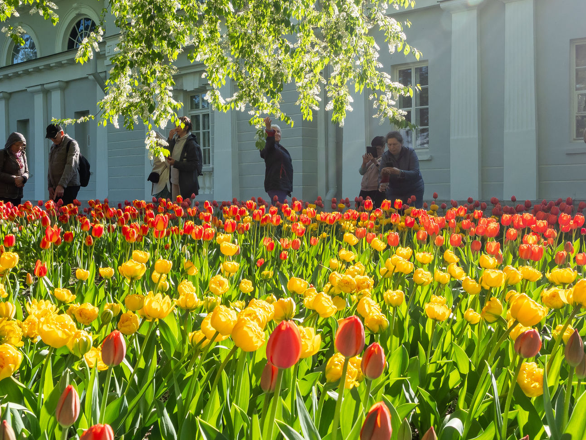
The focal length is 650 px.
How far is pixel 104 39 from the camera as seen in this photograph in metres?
18.1

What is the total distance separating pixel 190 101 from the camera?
18.1 metres

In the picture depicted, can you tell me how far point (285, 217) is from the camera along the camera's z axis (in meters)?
5.27

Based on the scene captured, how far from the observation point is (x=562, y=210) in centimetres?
536

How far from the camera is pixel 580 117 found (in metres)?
12.4

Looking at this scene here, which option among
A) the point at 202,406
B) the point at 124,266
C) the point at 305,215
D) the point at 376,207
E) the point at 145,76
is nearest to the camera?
the point at 202,406

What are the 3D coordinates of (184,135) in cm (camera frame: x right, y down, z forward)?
(-144, -113, 857)

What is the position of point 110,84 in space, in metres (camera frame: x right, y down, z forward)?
(-1.87, -1.39, 6.55)

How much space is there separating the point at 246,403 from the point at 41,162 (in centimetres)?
2135

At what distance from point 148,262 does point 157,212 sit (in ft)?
6.50

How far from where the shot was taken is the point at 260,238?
549cm

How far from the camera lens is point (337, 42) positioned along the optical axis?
6.46 metres

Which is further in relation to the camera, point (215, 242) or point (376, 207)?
point (376, 207)

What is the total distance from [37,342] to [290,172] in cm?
736

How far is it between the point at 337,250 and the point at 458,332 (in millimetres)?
1928

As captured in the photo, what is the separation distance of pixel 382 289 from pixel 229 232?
0.95m

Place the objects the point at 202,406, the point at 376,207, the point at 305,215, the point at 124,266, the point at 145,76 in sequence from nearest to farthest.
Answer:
the point at 202,406 < the point at 124,266 < the point at 305,215 < the point at 145,76 < the point at 376,207

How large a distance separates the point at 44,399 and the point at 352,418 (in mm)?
696

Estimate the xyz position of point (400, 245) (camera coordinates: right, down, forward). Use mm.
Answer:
(779, 185, 4774)

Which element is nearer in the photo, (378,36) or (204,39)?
(204,39)

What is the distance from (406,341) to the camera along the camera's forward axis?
2192 millimetres

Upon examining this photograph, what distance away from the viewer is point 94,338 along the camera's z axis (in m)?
1.93

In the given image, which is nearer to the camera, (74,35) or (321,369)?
(321,369)
